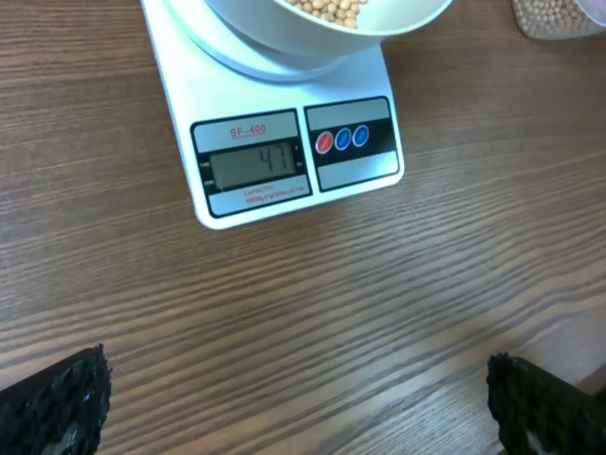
Q: I need to know: is the spot at pixel (400,205) nearer the camera than the spot at pixel (234,85) is?
A: no
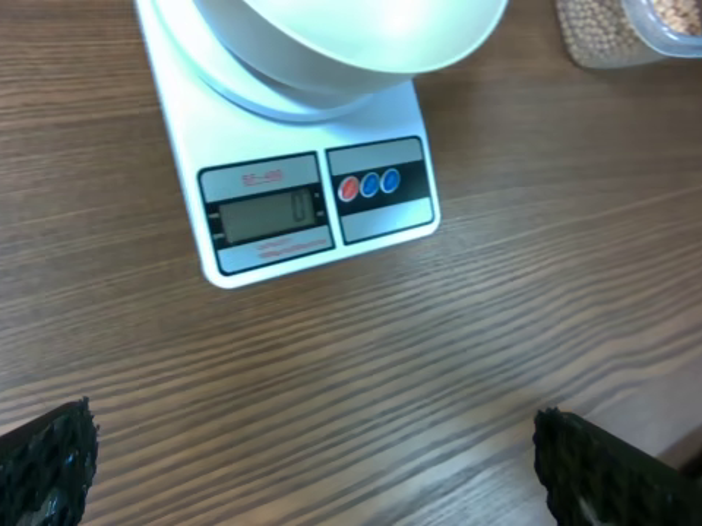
Q: I need to know: is the spot at pixel (154,73) nearer the camera than the spot at pixel (0,482) is?
A: no
